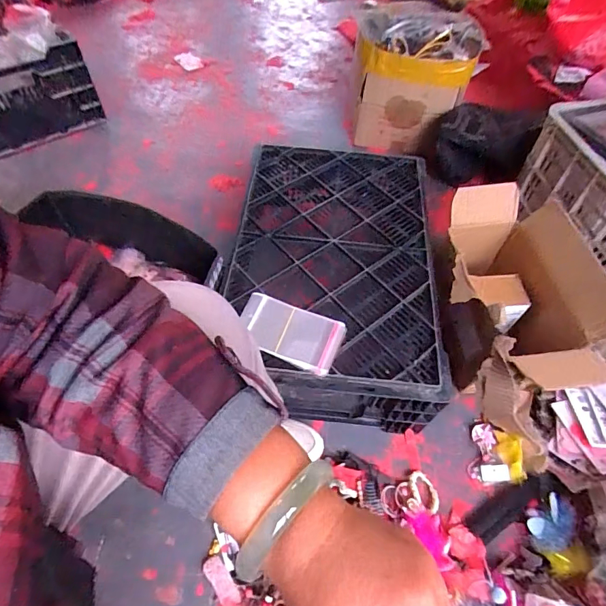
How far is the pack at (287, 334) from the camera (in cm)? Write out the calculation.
Opposite edges: (241, 315), (338, 350)
Physical size ≈ 16.6 cm
Size in the image = √((338 - 241)² + (350 - 315)²) = 103 px
Focal length ≈ 410 px
Depth = focal length · physical size / size in the image = 410 · 16.6 / 103 = 66.1 cm
